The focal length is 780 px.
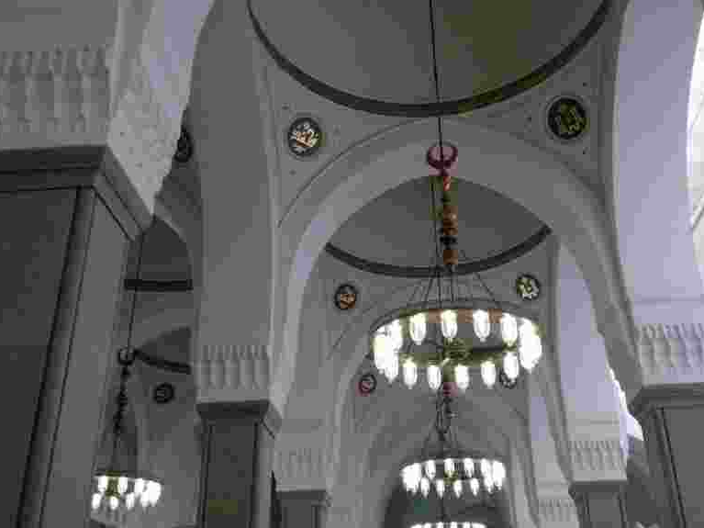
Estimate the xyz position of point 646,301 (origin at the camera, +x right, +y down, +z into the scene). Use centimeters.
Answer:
(253, 32, 662)

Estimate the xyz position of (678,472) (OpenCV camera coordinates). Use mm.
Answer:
(2517, 1605, 5924)

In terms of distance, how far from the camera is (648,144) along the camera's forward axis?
675 cm

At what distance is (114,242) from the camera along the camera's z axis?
3593mm

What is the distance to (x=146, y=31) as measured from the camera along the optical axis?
3.70 meters

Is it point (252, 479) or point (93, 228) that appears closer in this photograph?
point (93, 228)

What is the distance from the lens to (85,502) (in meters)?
3.21

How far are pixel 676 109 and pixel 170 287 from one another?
7207 mm

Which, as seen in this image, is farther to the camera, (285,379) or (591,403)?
(591,403)

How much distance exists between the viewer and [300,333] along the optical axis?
10.3m

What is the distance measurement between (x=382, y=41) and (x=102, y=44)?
14.3 feet

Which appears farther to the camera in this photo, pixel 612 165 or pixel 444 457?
pixel 444 457

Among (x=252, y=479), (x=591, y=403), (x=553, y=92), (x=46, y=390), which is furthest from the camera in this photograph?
(x=591, y=403)

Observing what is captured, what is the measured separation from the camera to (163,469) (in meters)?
13.5

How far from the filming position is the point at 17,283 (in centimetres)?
322

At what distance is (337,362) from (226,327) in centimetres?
393

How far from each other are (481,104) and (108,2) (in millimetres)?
4834

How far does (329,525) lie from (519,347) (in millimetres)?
6652

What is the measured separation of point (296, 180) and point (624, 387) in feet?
11.7

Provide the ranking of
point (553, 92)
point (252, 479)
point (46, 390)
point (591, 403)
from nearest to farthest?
point (46, 390) < point (252, 479) < point (553, 92) < point (591, 403)

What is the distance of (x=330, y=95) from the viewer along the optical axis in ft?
24.8

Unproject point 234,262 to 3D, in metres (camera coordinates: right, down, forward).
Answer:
(-1.05, -0.02, 6.99)

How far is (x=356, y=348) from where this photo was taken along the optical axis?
416 inches
